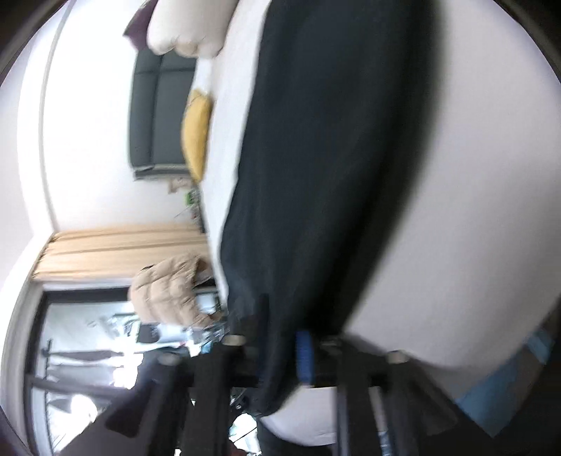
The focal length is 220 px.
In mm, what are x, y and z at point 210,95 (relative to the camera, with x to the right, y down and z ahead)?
(-377, -809, 930)

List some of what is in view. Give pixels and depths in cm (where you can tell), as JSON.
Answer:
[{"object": "pants", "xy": [333, 158]}, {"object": "dark sofa", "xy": [158, 112], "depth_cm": 138.9}, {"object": "yellow cushion", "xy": [197, 136], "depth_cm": 84.2}, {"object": "beige puffy jacket", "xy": [168, 290], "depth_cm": 122.9}]

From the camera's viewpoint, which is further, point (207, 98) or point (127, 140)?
point (127, 140)

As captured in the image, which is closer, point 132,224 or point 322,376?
point 322,376

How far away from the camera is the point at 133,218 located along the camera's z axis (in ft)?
6.23

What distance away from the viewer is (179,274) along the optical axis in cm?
135.2

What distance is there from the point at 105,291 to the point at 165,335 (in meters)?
0.94

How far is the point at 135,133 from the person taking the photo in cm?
141.2

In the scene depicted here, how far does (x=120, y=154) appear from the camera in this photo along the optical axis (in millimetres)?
1499

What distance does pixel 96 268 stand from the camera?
1.31m

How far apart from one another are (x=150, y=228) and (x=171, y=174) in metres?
0.62

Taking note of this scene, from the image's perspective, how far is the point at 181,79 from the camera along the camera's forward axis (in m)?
1.28

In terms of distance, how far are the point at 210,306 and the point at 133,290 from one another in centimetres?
70.3

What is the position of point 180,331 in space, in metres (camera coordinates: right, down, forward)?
(-1.141, 1.006, 2.126)

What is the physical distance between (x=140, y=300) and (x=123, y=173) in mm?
1301

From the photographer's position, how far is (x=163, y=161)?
1655 millimetres

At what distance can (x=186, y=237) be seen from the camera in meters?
1.90

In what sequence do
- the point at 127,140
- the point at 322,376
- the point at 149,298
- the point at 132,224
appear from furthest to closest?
the point at 132,224
the point at 127,140
the point at 149,298
the point at 322,376
